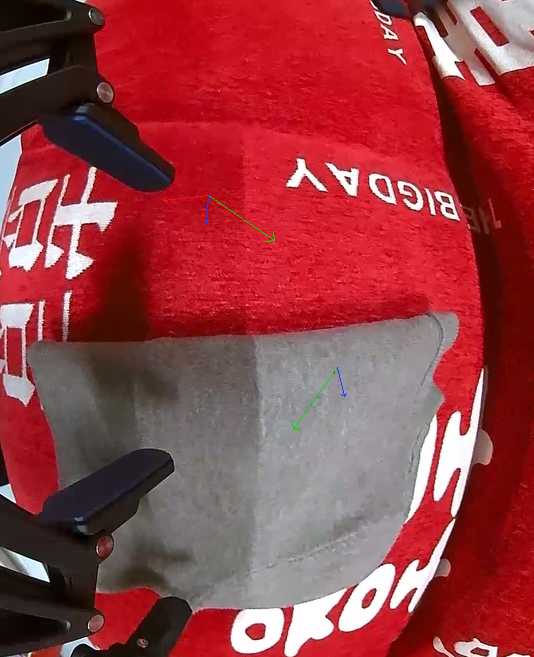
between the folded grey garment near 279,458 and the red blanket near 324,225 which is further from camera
Between the folded grey garment near 279,458 and the red blanket near 324,225, the more distant from the lens is the red blanket.
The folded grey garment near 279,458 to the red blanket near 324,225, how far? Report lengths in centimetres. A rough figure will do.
A string stretched from the folded grey garment near 279,458 to the red blanket near 324,225 would measure 18 cm.
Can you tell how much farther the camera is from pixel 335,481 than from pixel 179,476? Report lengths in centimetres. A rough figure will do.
From the viewpoint, pixel 335,481 is farther than pixel 179,476 by approximately 3 cm.
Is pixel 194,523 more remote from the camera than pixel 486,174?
no
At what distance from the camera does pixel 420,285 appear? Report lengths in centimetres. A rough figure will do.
Looking through the camera, pixel 420,285 is about 26 cm away.
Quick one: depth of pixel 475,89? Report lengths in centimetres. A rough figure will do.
In this image, the depth of pixel 475,89 is roughly 22 cm.
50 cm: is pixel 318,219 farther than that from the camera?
no
